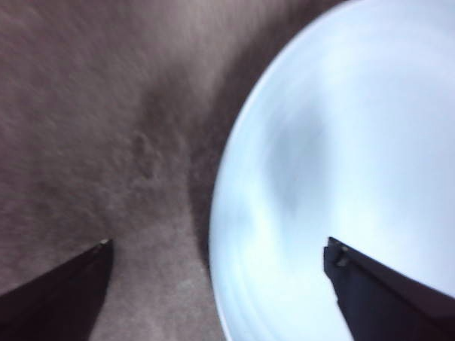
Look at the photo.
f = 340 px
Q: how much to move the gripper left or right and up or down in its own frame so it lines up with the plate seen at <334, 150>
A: Right 56 mm / up 27 mm
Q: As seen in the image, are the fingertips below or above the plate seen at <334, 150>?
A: Below
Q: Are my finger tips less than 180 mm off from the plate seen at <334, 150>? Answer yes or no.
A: Yes
